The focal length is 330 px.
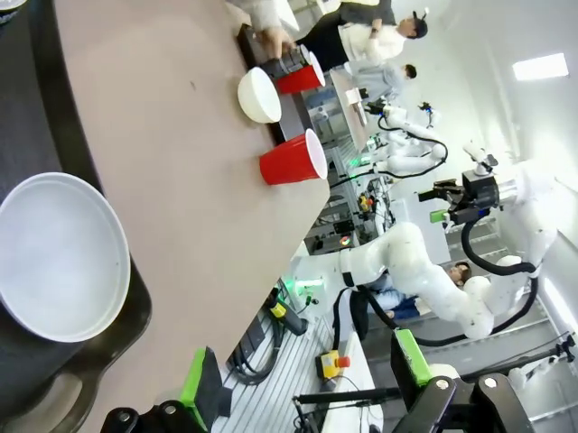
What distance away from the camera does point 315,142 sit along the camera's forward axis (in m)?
0.62

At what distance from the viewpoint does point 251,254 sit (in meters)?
0.51

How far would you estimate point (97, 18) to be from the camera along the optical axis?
1.016ft

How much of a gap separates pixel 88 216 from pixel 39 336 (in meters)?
0.10

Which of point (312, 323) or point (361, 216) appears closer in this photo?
point (312, 323)

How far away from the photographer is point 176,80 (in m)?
0.44

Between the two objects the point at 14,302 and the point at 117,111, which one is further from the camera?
the point at 117,111

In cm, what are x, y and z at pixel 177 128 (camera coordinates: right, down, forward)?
(-14.3, -13.0, 42.1)

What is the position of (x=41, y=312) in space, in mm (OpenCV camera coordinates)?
(-169, 63, 181)

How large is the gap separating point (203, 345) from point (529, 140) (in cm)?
397.4

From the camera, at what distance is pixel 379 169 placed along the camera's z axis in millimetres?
2218

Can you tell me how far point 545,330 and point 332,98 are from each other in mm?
3206

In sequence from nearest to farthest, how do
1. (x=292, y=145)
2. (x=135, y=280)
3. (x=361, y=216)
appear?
(x=135, y=280) < (x=292, y=145) < (x=361, y=216)

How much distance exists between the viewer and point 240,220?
1.675ft

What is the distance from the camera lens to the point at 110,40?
0.33 metres

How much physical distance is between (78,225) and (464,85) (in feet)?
16.23

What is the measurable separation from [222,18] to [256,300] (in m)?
0.62

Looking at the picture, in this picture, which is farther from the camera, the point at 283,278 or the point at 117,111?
the point at 283,278

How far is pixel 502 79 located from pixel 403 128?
7.445 feet

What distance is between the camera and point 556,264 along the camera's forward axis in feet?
8.66

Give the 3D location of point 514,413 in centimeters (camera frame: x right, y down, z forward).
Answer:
(6.5, 5.3, 6.3)

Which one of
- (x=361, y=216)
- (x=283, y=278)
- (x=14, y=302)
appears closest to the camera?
(x=14, y=302)

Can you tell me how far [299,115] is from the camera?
2.893ft
